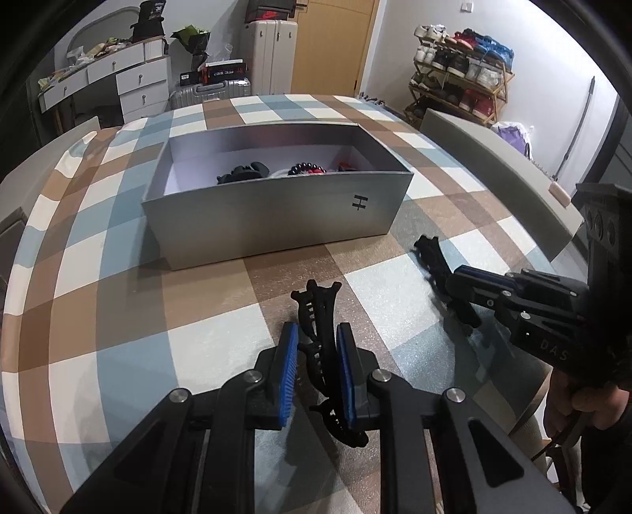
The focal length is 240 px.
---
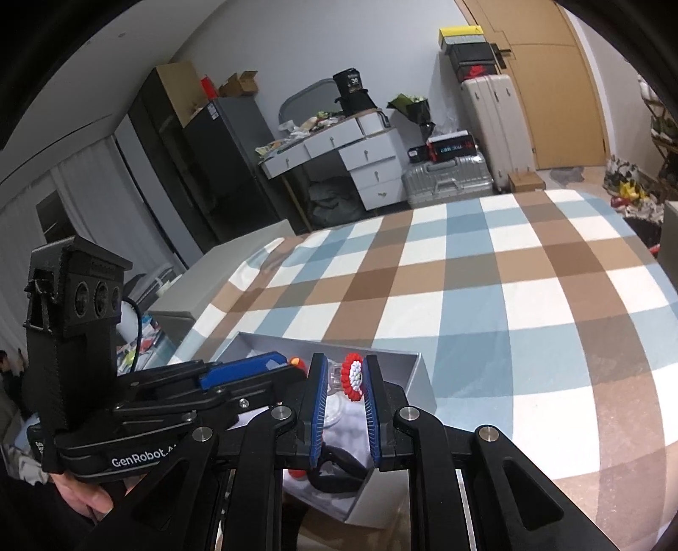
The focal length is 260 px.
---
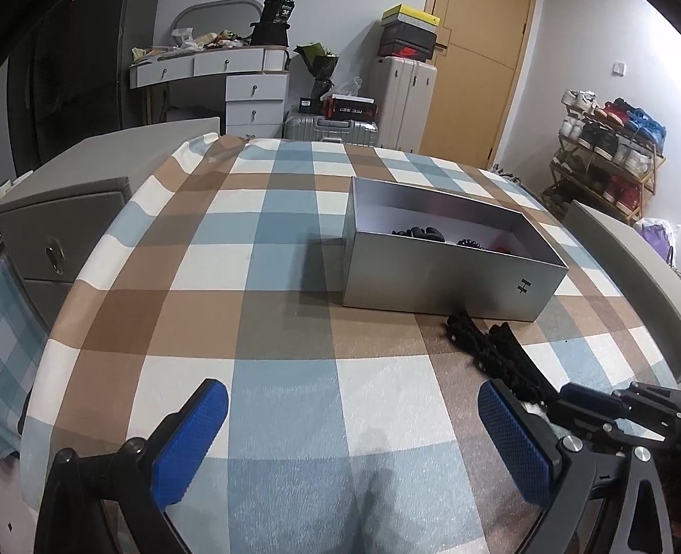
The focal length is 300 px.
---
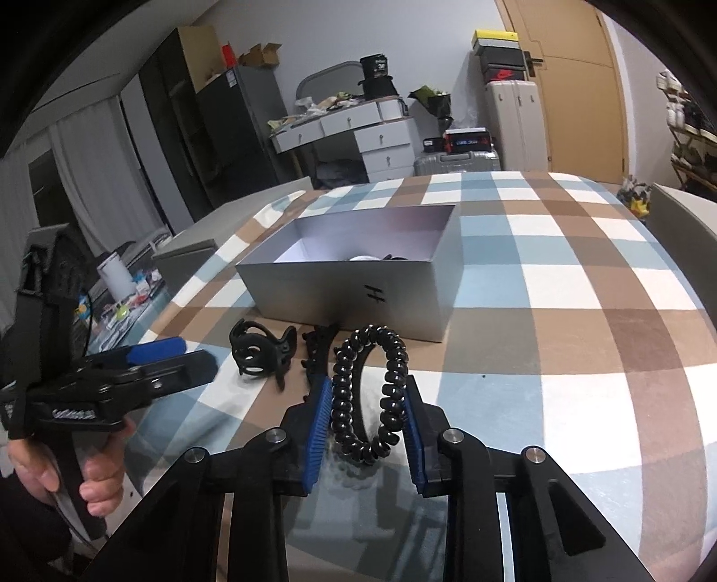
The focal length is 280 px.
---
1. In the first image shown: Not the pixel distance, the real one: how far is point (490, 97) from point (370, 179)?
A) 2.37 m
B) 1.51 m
B)
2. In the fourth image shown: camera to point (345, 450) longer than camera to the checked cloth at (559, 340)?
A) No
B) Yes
A)
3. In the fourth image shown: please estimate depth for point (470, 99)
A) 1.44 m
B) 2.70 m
A)
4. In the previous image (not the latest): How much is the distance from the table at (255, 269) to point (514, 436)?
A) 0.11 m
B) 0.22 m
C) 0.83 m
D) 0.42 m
B)
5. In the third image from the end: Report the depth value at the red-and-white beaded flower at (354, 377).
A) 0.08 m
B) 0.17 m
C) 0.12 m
C)
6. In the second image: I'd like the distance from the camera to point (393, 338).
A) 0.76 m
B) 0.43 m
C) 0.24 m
C)
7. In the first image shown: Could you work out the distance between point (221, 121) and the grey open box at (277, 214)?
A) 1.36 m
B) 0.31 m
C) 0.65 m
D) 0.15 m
B)
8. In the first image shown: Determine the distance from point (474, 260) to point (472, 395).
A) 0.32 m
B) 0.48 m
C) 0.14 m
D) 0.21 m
C)
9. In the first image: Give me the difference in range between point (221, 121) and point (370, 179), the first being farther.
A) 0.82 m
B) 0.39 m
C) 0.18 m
C)
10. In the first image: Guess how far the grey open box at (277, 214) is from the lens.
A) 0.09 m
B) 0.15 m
B)
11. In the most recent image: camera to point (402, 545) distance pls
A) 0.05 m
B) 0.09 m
B)
